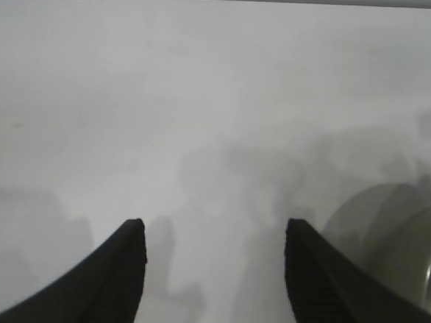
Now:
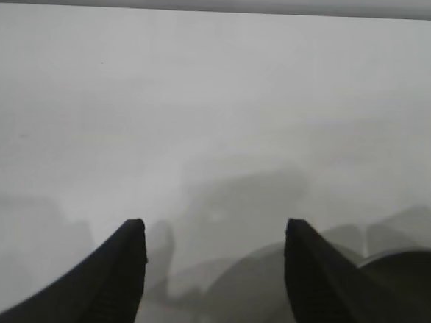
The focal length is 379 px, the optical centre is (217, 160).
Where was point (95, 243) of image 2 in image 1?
[94, 241]
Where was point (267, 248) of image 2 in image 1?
[267, 241]
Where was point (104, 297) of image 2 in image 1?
on the gripper
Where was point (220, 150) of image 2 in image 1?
[218, 144]
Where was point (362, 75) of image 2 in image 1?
[360, 66]
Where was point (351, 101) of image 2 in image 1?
[349, 93]
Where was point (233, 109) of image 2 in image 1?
[231, 102]
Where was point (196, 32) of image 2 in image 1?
[192, 25]
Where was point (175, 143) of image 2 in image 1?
[173, 138]
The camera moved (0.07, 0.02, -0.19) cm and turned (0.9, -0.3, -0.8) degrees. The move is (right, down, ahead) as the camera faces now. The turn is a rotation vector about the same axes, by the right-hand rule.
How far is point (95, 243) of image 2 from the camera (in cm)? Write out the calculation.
In image 1: (94, 241)
Lens distortion: small
Corrected for the turn = (94, 241) rotated by (-0.9, 0.3, 0.8) degrees = (95, 245)
Shift in y = 245 − 243 = 2 px, too small to triangulate
Estimated depth ≈ 23.1 cm
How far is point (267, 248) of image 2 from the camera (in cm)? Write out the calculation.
In image 1: (267, 241)
Lens distortion: small
Corrected for the turn = (267, 241) rotated by (-0.9, 0.3, 0.8) degrees = (268, 248)
Shift in x = 268 − 267 = 1 px, too small to triangulate
Estimated depth ≈ 27.7 cm
